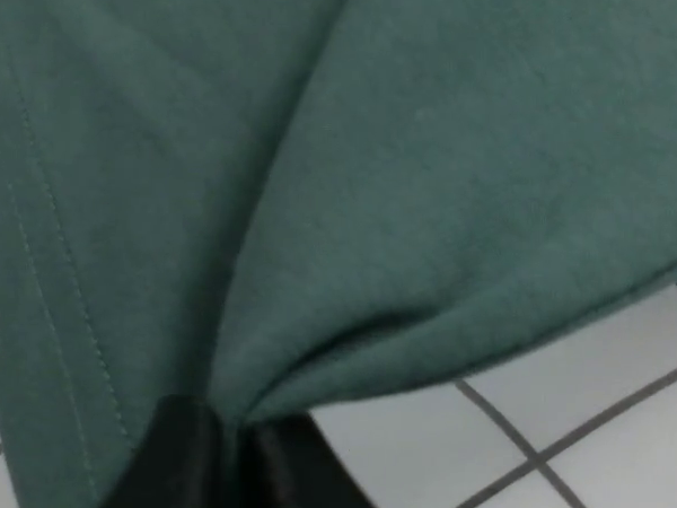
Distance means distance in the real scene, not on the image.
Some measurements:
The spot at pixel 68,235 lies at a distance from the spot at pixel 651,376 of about 12 cm.
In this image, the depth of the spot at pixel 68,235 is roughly 21 cm.
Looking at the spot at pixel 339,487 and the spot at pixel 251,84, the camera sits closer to the spot at pixel 339,487.
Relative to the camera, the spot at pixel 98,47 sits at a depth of 21 cm.
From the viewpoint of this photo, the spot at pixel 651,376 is 22 cm away.
